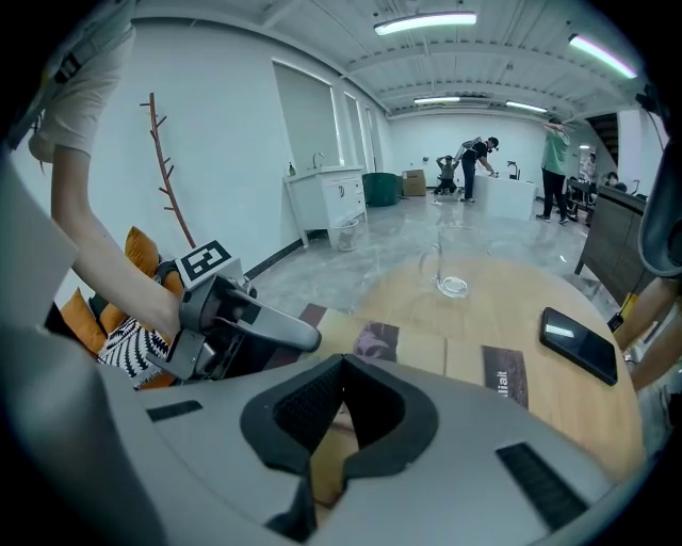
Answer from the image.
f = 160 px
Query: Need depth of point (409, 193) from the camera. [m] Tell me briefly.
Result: Looks like 3.81 m.
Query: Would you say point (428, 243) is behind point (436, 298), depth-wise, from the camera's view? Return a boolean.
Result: true
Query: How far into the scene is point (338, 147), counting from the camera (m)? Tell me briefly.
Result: Estimated at 2.42 m.
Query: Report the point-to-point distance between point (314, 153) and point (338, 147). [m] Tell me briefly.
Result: 0.74 m
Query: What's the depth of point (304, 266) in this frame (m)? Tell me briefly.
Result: Depth: 1.46 m.
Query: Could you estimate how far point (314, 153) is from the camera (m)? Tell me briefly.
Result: About 1.97 m from the camera.
